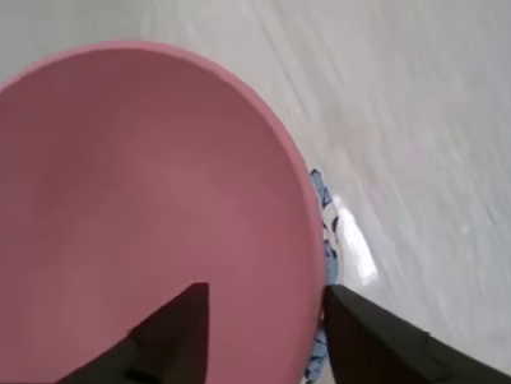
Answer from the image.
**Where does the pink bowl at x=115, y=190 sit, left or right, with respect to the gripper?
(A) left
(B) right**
A

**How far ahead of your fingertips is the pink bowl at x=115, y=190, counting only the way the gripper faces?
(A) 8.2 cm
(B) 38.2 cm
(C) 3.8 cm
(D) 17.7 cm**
A

